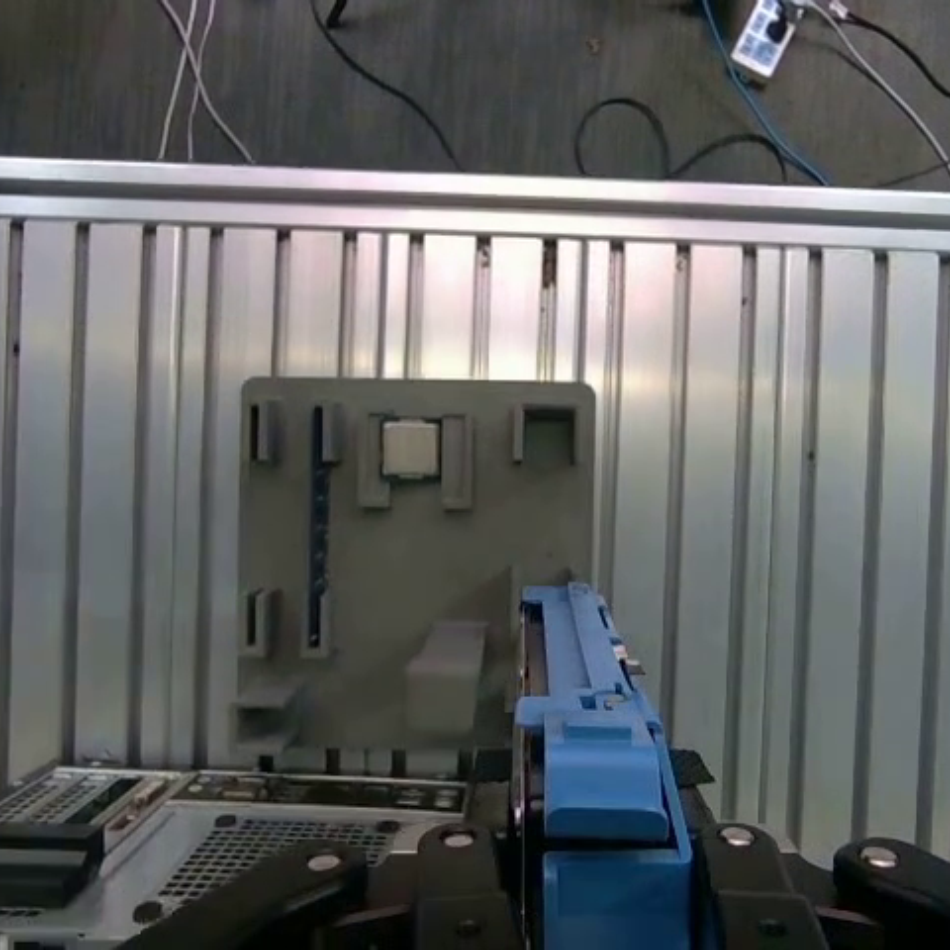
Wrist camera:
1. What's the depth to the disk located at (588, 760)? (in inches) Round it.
approximately 5 in
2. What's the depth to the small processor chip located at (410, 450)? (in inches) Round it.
approximately 18 in
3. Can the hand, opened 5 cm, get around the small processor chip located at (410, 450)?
yes
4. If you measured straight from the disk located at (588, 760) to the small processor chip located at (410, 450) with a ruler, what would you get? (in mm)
approximately 343 mm
